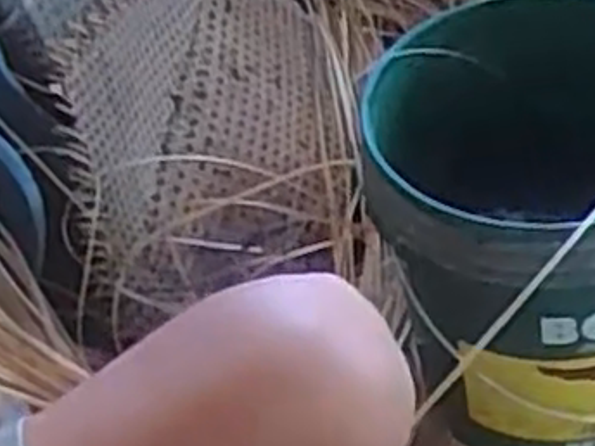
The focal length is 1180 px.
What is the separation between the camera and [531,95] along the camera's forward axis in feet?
3.299

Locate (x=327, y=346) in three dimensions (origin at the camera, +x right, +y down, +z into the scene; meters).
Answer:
(0.013, 0.053, 0.507)

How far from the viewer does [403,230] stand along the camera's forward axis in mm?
873

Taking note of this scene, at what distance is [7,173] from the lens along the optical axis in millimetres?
944

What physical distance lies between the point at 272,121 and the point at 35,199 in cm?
31.7

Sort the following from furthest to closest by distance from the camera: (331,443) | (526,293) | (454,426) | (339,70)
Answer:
(339,70)
(454,426)
(526,293)
(331,443)

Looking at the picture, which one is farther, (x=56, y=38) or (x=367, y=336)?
(x=56, y=38)

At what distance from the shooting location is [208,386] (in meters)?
0.510

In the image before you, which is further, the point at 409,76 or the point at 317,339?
the point at 409,76

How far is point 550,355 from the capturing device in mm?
899

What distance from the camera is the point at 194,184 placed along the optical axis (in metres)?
1.087

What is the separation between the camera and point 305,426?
49.2cm

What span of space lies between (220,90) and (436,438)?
0.410 m

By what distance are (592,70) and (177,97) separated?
1.332ft

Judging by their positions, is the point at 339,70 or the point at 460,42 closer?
the point at 460,42

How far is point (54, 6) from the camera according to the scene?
100.7 cm

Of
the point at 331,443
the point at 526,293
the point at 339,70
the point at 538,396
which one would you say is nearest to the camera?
the point at 331,443

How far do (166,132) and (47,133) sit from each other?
179 mm

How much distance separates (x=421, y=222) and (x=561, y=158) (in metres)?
0.210

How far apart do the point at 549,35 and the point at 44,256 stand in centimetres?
46.6

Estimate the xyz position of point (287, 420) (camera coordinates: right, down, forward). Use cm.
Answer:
(-0.4, 8.2, 49.2)

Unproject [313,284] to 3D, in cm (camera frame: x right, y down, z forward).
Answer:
(0.8, 2.8, 54.0)

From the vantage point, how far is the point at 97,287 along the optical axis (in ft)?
3.400
